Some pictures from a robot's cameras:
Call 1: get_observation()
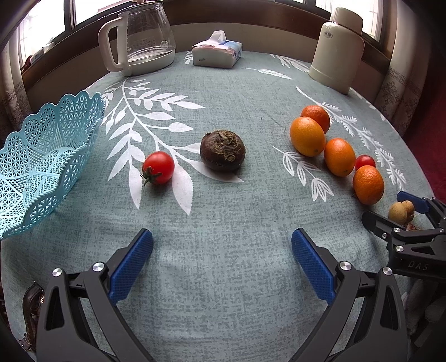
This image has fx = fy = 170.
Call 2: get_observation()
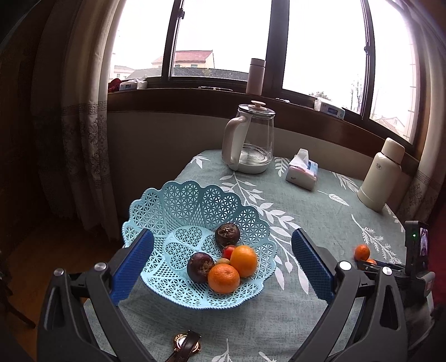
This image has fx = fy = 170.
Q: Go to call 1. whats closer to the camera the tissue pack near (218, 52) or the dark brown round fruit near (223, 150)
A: the dark brown round fruit
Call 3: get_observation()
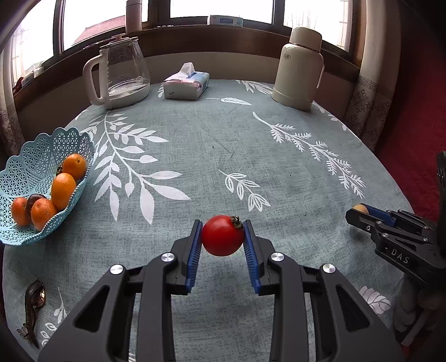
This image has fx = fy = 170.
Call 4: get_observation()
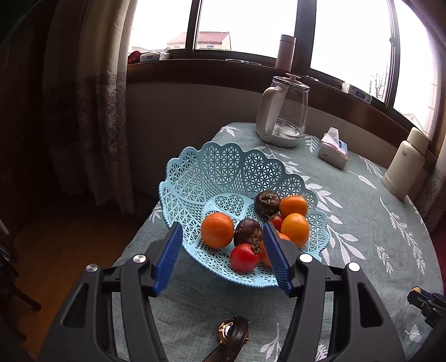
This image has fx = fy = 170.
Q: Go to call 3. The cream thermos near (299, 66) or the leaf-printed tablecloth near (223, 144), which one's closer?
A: the leaf-printed tablecloth
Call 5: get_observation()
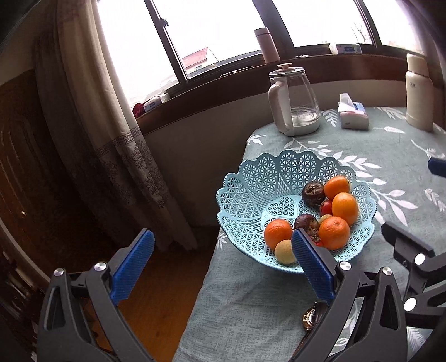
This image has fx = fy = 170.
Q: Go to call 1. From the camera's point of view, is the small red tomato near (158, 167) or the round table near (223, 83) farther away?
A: the round table
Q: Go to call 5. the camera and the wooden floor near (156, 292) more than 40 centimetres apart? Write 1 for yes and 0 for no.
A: 1
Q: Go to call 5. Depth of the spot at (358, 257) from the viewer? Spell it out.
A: fourteen centimetres
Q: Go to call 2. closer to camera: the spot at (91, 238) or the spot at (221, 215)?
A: the spot at (221, 215)
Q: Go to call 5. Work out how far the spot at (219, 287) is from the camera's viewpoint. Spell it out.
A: eighteen centimetres
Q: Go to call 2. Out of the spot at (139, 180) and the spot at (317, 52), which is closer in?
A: the spot at (317, 52)
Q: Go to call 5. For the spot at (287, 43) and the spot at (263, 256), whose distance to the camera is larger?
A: the spot at (287, 43)
